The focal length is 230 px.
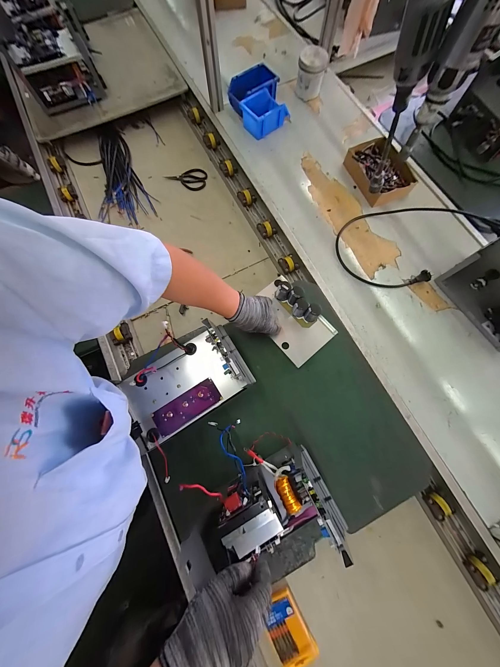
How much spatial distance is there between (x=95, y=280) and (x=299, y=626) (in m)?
0.815

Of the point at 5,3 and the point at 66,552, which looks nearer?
the point at 66,552

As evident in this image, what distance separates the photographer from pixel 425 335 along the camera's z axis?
66.2 centimetres

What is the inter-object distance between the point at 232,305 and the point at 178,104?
1025 mm

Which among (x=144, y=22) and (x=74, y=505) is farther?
(x=144, y=22)

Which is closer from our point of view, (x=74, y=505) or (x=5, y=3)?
(x=74, y=505)

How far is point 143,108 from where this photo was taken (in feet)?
3.058

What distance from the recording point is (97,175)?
90.4cm

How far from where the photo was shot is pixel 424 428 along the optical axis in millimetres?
575

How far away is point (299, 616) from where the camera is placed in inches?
21.02

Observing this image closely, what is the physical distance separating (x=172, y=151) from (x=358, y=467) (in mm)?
1281

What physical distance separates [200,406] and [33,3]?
59.40 inches

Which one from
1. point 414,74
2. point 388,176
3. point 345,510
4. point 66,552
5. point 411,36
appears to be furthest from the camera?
point 388,176

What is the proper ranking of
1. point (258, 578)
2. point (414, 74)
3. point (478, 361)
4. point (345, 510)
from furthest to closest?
point (478, 361)
point (345, 510)
point (258, 578)
point (414, 74)

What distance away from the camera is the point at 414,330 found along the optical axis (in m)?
0.664

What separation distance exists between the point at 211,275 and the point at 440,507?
0.755 meters

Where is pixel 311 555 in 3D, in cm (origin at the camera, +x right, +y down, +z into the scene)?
(13.3, 48.2, 50.4)

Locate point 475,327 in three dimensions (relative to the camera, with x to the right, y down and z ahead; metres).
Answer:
(0.641, -0.018, 0.659)

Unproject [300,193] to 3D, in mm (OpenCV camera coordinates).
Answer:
(165, -460, 765)

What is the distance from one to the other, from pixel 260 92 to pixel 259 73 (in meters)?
0.055

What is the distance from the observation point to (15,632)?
17.3cm

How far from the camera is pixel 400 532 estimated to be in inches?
23.29

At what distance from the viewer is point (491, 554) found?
0.524 meters
